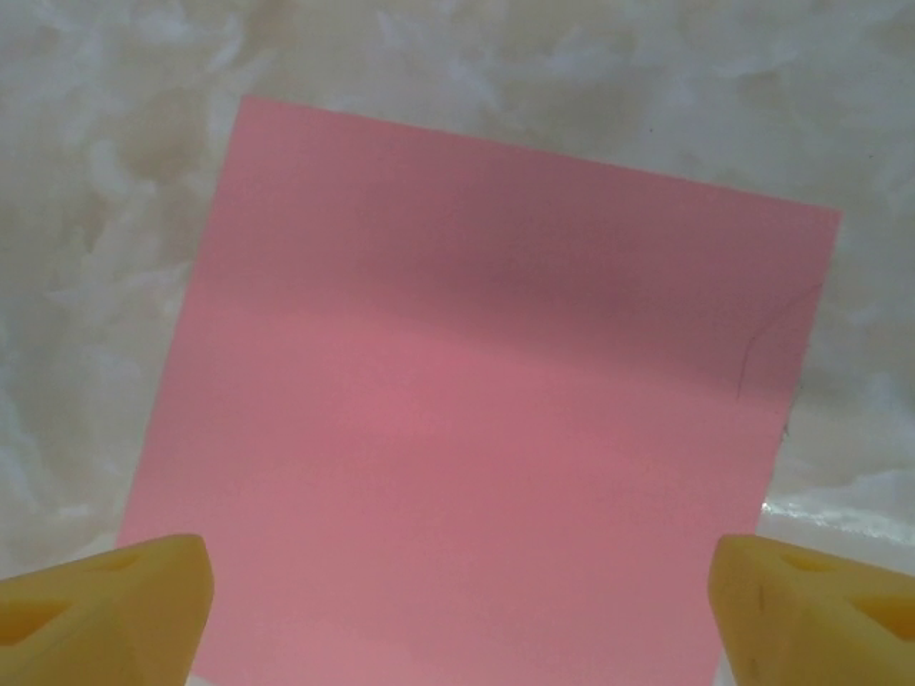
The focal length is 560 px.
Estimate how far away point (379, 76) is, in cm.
17.7
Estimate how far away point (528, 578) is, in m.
0.159
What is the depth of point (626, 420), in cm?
15.7
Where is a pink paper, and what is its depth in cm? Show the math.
Pixel: (478, 382)
Edge pixels: (164, 375), (763, 496)
Apparent size = sqrt((763 - 164)^2 + (496 - 375)^2) = 611 px
Physical size: about 18.5 cm
Distance from the camera = focal length * physical size / apparent size = 560 * 18.5 / 611 = 17.0 cm
